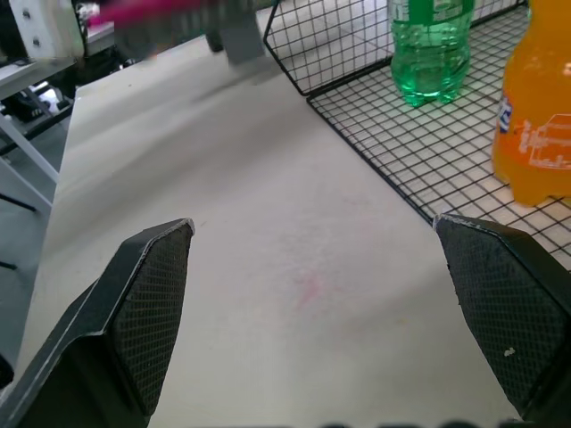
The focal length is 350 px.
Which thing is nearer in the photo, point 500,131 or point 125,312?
point 125,312

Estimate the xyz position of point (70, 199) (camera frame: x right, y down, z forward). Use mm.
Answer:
(-224, -13, 379)

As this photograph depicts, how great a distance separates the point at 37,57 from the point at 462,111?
35.3 centimetres

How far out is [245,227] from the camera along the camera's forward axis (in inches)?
10.52

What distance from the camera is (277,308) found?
8.35 inches

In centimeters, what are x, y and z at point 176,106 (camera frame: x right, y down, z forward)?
(-13.3, -13.6, 45.8)

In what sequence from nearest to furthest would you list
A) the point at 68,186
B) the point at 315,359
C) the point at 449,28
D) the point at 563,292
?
the point at 563,292
the point at 315,359
the point at 449,28
the point at 68,186

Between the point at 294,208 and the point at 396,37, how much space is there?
161 mm

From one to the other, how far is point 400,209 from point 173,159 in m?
0.238

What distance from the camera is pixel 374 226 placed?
233 millimetres

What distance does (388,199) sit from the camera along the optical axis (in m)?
0.246

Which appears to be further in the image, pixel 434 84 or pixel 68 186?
pixel 68 186

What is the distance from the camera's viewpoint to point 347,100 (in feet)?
1.155

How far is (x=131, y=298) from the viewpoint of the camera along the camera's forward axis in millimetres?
64

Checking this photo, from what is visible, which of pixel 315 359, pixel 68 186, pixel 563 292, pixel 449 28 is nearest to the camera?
pixel 563 292

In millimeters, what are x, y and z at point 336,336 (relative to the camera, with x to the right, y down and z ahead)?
(31, 67, 188)

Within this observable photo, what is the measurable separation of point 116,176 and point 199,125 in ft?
0.351

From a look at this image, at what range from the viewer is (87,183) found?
392mm

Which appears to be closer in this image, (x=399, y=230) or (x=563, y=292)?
(x=563, y=292)

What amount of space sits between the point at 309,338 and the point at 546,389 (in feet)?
0.458

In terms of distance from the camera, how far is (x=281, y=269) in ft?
0.758

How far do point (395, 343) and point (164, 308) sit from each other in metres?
0.136

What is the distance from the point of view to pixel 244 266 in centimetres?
24.2
